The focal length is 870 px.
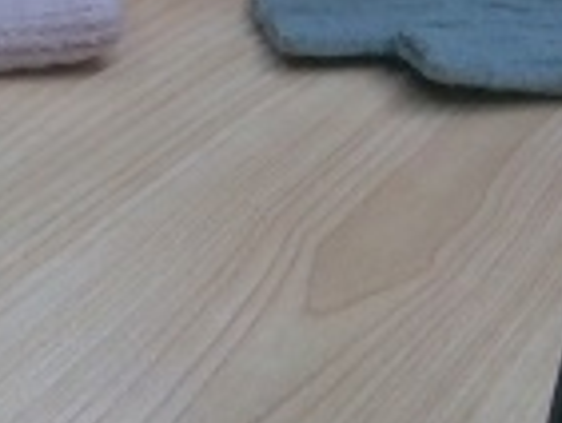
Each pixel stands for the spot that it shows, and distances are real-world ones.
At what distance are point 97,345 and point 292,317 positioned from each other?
0.138 ft

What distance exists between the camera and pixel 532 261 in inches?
8.51

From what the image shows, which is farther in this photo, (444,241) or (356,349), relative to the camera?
(444,241)

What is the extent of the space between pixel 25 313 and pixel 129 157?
0.06m

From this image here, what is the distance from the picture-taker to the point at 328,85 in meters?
0.27

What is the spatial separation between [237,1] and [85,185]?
4.93 inches

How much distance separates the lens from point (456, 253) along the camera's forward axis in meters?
0.21

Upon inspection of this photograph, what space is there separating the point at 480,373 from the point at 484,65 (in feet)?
0.38

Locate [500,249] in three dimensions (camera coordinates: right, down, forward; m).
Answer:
(0.048, 0.009, 0.218)

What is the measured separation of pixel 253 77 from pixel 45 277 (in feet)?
0.36

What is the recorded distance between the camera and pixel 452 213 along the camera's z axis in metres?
0.23

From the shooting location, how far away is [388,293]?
0.655ft

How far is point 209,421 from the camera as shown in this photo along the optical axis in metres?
0.16

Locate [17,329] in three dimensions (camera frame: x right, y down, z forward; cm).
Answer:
(-5.4, 2.4, 17.2)

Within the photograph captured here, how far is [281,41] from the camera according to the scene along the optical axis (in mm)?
277

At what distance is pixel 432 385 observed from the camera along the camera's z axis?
17.9cm

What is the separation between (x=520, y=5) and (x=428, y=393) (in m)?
0.17

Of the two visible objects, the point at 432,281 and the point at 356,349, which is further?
the point at 432,281

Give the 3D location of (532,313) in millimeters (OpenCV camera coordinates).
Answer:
(51, 22, 202)

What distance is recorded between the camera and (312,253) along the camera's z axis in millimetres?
207
